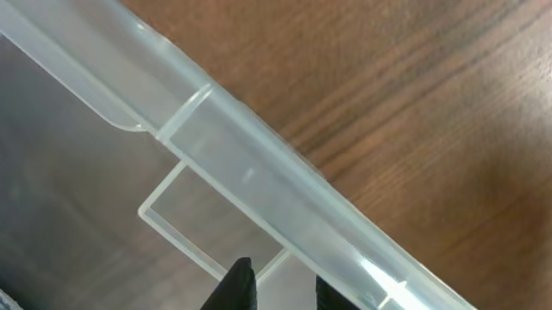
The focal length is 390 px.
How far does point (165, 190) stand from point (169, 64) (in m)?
0.06

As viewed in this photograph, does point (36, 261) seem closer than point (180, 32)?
No

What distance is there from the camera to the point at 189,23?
181 mm

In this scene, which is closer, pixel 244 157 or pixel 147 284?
pixel 244 157

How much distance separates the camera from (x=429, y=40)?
0.18m

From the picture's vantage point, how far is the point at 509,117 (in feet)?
0.61

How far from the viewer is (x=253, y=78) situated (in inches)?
7.30

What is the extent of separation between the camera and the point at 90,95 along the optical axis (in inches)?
7.26

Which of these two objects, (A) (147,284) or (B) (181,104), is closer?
(B) (181,104)

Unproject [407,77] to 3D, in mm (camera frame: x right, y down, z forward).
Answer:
(63, -37, 183)

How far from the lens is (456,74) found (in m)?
0.18

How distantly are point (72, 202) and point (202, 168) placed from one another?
0.234ft

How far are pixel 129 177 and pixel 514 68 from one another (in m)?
0.20

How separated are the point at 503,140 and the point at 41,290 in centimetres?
25.1

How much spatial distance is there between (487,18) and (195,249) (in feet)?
0.60

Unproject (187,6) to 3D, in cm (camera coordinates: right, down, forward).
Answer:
(-4.1, -6.9, 17.9)

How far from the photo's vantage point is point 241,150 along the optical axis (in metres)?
0.19

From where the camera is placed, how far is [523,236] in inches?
7.81

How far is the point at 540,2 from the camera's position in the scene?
6.81 inches

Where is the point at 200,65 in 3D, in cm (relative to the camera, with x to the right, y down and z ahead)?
(-3.6, -4.3, 18.5)

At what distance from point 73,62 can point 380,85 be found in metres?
0.14
